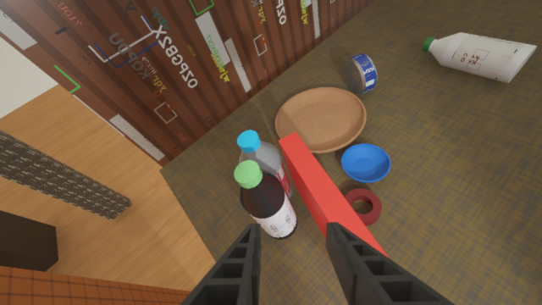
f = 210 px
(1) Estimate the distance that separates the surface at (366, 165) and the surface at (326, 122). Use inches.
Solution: 5.4
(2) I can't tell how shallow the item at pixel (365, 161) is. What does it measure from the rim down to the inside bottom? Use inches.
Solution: 0.7
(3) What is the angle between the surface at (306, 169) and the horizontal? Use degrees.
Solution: 0
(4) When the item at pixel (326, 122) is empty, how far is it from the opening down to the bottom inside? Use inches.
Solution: 0.8
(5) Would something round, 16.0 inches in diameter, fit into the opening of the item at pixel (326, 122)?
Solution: no
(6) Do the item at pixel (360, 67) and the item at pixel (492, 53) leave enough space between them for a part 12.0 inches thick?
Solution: no
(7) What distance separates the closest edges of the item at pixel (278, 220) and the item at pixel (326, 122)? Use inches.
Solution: 4.5
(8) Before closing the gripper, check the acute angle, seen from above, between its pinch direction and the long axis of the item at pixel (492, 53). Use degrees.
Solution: 52
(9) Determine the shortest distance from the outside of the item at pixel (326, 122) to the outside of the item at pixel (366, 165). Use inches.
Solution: 0.4
